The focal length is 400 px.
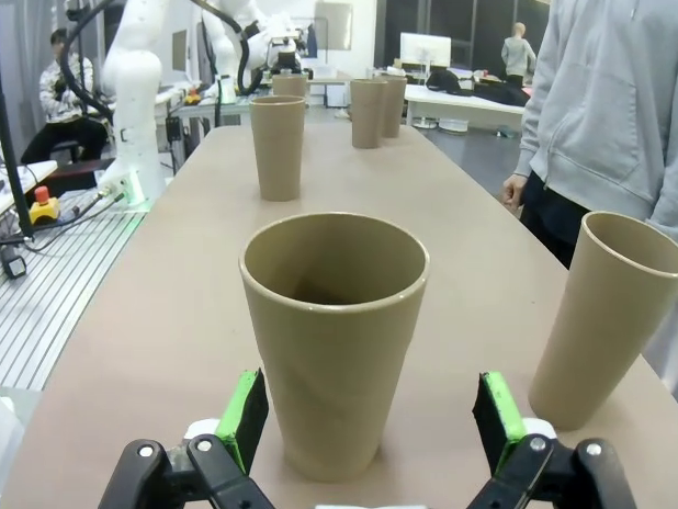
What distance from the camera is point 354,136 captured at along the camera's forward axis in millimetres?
921

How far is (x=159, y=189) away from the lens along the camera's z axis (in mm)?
979

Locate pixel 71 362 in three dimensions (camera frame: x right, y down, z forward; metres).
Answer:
(-0.255, 0.101, 0.311)

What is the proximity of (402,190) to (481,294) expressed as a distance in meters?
0.311

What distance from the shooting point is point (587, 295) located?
0.711ft

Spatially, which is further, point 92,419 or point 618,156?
point 618,156

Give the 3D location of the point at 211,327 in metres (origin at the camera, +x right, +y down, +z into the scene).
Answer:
(-0.124, 0.070, 0.370)

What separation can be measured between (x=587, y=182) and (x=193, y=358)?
2.322 ft

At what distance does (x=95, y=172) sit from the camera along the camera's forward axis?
209.1cm

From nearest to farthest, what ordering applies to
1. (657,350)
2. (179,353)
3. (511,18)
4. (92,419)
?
(92,419) → (179,353) → (657,350) → (511,18)

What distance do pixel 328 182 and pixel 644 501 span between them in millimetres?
662

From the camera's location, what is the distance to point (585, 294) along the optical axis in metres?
0.219

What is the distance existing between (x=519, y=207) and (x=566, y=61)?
0.382m

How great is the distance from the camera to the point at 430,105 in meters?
1.863

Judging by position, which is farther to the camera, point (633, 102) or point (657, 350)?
point (657, 350)

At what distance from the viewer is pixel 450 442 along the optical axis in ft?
0.867

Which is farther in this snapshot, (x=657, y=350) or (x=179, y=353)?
(x=657, y=350)

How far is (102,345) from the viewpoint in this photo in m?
0.337

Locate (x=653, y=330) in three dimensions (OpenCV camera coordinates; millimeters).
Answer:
(205, 48, 199)

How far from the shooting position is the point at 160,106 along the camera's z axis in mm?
2334

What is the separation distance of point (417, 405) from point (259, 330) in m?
0.175

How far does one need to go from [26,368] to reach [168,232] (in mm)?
318

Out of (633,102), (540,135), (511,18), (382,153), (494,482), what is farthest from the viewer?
(511,18)
